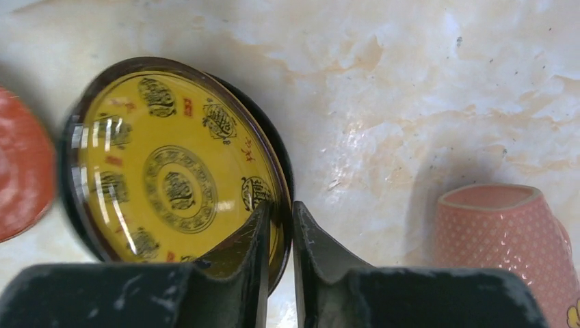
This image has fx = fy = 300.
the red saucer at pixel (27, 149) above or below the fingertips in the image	Above.
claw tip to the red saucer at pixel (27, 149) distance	16.3 cm.
